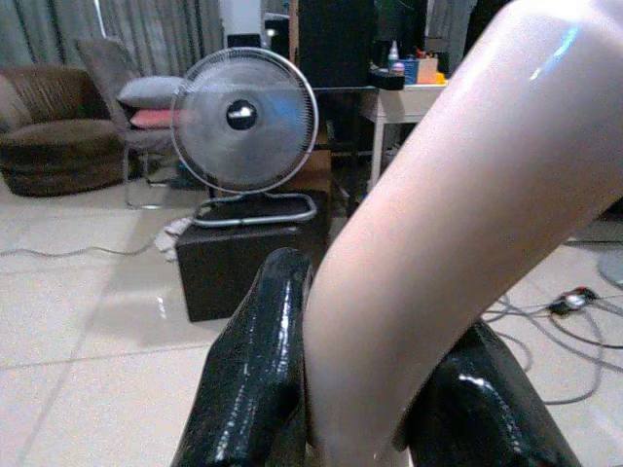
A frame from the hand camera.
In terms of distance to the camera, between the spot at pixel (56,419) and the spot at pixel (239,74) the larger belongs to the spot at pixel (239,74).
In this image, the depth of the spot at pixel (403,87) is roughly 126 cm.
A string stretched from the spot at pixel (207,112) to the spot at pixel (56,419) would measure 86 cm.
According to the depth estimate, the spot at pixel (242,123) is 110 cm from the camera.
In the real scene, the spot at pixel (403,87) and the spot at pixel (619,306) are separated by 99 cm, point to point.
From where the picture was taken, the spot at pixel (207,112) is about 111 cm away.
